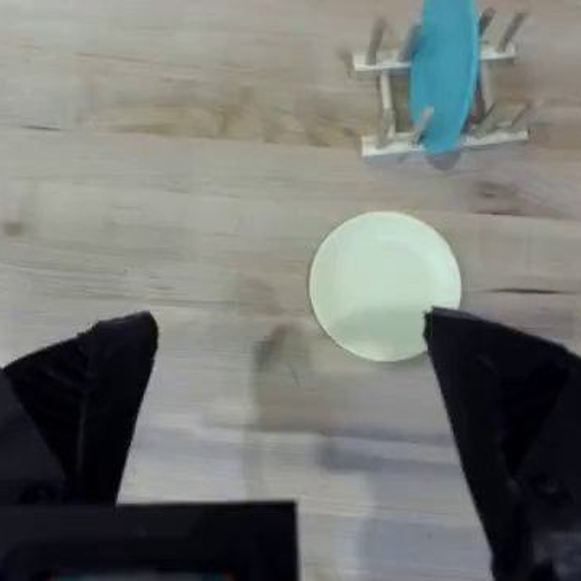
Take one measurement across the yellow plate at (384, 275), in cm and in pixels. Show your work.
True span ~ 11.3 cm
Edges: (337, 343), (427, 226)
Span in pixels = sqrt((427 - 337)**2 + (343 - 226)**2) = 148 px
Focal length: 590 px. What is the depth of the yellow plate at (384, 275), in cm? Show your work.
Depth = focal length * true span / span in pixels = 590 * 11.3 / 148 = 45.0 cm
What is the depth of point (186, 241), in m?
0.466
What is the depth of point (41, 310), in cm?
46.3
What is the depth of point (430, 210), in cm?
46.3
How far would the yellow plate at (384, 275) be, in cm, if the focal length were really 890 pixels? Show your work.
Depth = focal length * true span / span in pixels = 890 * 11.3 / 148 = 68.0 cm
